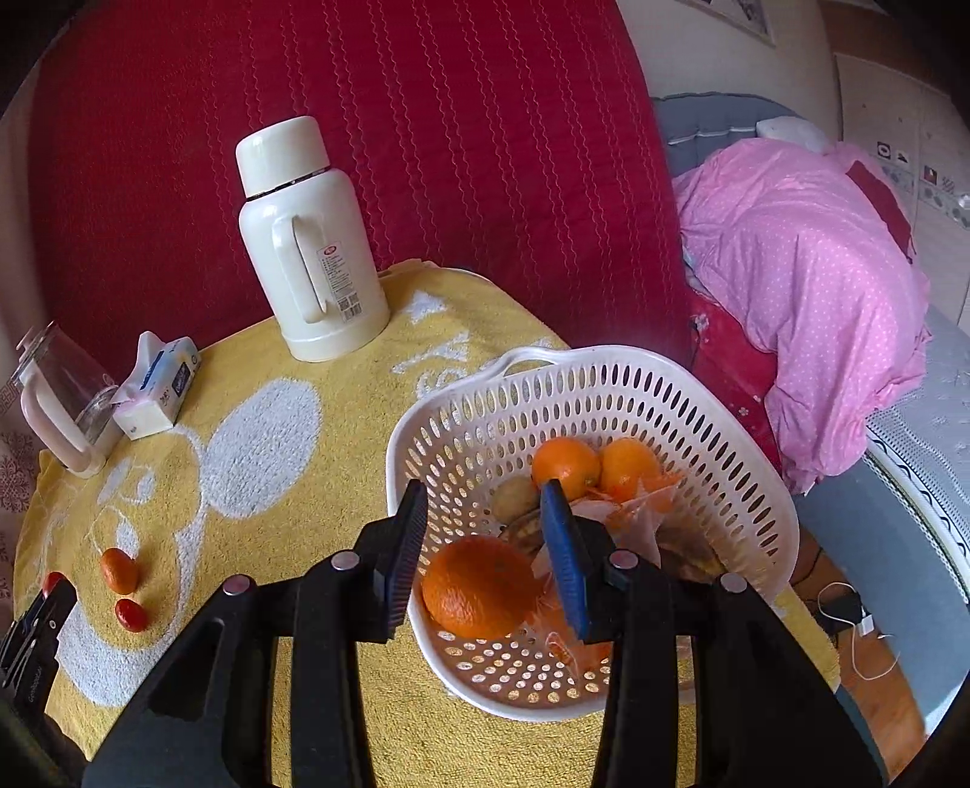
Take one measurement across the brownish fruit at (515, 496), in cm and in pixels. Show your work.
True size: about 2.8 cm
Edge pixels: (492, 511), (534, 485)
Size in the image = sqrt((534 - 492)^2 + (511 - 485)^2) = 49 px
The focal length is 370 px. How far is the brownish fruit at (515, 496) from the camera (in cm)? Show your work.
Distance = focal length * true size / size in the image = 370 * 2.8 / 49 = 21.1 cm
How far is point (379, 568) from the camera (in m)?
0.076
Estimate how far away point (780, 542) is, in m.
0.112
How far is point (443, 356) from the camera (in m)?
0.336
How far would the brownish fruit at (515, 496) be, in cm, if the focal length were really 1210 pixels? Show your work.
Distance = focal length * true size / size in the image = 1210 * 2.8 / 49 = 69.1 cm
